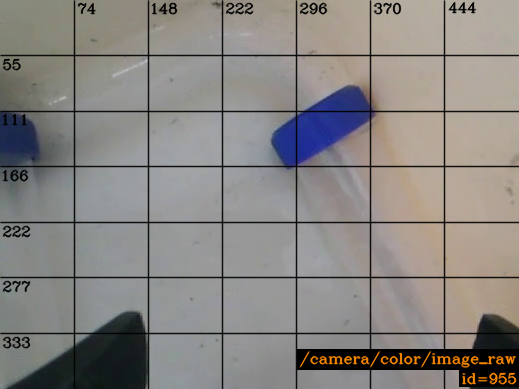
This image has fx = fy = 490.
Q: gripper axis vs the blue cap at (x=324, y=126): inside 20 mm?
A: No.
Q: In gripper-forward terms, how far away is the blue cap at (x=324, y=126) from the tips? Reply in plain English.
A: Around 45 mm forward.
